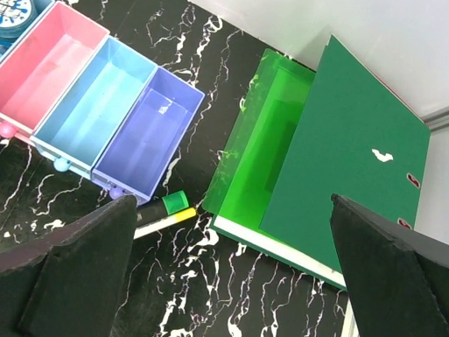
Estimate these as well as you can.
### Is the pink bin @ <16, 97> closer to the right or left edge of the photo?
left

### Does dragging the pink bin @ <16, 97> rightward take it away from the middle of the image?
no

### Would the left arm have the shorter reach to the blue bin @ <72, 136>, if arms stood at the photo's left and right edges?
yes

